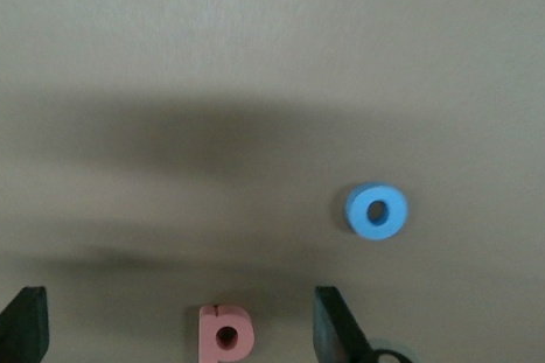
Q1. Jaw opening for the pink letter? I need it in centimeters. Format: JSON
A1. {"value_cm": 2.4}

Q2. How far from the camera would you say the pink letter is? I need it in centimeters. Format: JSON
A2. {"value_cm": 21.0}

